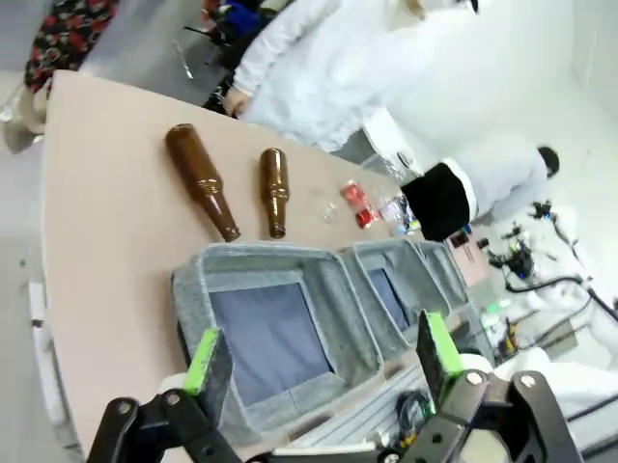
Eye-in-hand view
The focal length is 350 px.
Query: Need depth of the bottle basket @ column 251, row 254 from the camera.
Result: I'd say 0.451 m.
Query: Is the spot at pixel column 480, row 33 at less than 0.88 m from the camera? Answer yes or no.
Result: no
